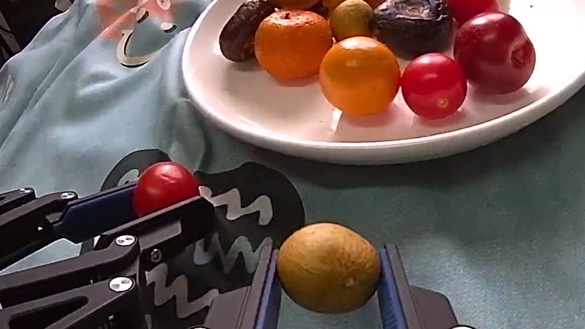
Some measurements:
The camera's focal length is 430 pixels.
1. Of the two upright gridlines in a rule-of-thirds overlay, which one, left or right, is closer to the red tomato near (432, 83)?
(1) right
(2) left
1
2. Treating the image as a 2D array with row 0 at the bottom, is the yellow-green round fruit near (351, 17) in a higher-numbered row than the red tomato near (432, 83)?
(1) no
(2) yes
2
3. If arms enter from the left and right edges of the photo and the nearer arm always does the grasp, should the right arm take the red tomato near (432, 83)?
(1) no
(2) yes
2
